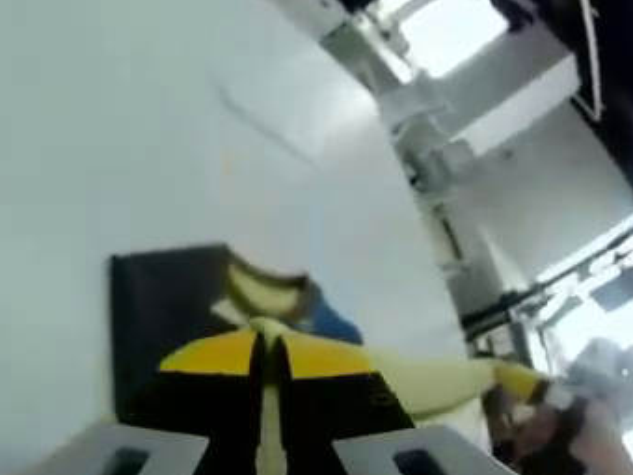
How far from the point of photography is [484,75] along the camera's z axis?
416.6 centimetres

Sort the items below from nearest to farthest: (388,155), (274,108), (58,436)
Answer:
1. (58,436)
2. (274,108)
3. (388,155)

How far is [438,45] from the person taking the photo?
5.949m

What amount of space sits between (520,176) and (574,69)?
165.2cm

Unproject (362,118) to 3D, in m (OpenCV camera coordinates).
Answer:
(0.133, -0.331, 1.075)

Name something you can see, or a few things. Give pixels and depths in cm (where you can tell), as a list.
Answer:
- dark blue template (161, 308): 27.1 cm
- yellow fabric (429, 375)

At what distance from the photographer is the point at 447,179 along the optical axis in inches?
149.06

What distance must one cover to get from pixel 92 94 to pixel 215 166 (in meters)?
0.157

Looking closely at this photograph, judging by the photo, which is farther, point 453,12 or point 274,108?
point 453,12

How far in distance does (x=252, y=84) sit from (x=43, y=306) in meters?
0.490

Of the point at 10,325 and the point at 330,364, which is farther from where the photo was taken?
the point at 10,325

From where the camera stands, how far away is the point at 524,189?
4.804 m

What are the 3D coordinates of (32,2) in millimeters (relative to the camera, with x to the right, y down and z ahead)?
(-278, -222, 262)

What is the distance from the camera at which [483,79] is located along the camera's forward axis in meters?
4.169

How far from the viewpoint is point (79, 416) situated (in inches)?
7.48

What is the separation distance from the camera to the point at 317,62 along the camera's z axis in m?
0.986

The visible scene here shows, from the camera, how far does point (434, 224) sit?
16.548 ft

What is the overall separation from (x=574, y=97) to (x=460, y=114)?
208.6cm
